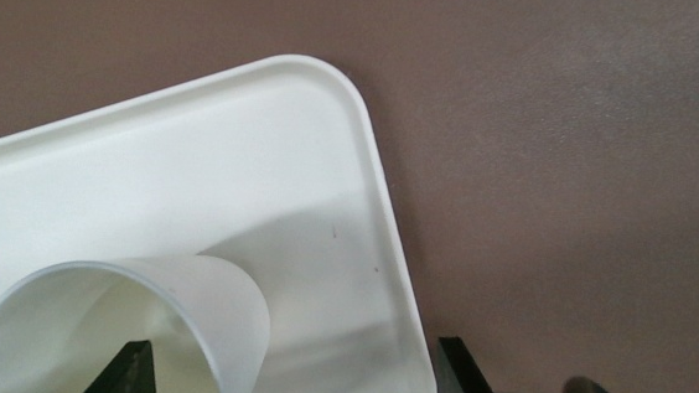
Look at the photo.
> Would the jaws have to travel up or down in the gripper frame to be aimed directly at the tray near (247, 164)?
Move the gripper up.
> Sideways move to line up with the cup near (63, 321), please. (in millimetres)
My estimate is 80mm to the left.
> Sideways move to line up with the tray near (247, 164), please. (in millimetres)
My estimate is 23mm to the left.
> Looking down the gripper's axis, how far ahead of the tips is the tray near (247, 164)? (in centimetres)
4.9cm forward.
